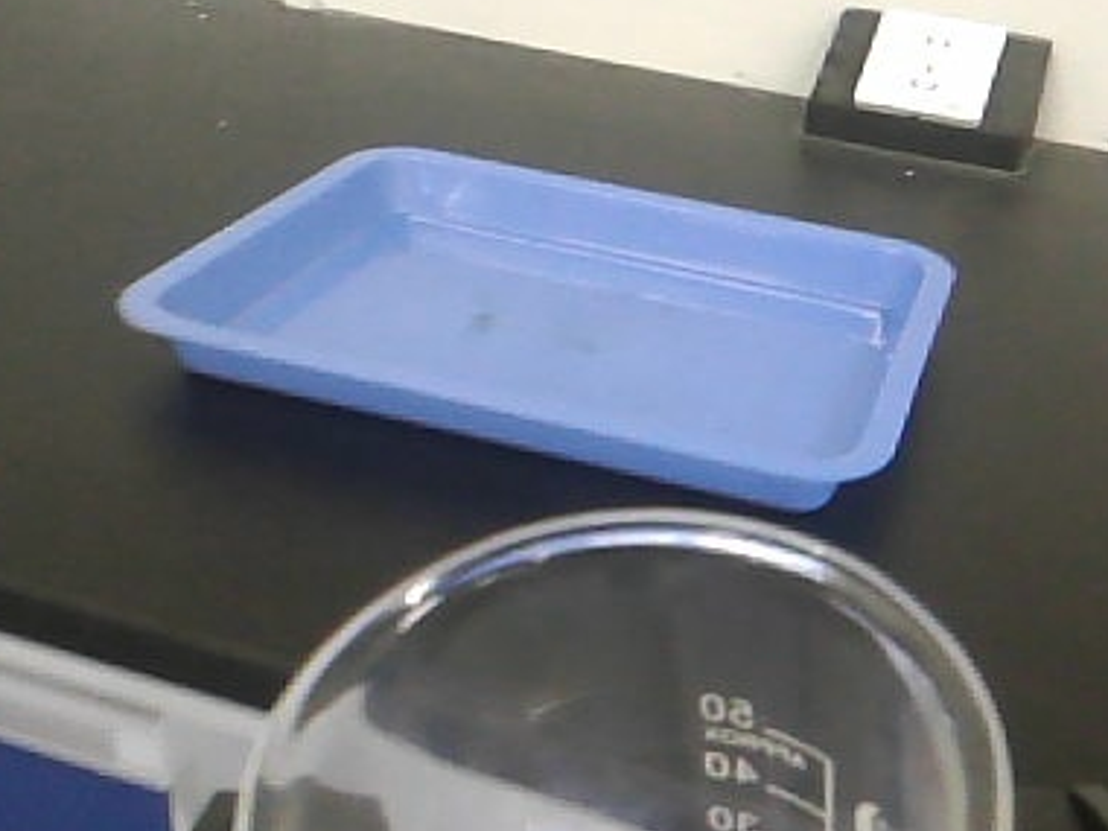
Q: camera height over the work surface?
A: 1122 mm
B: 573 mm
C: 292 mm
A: C
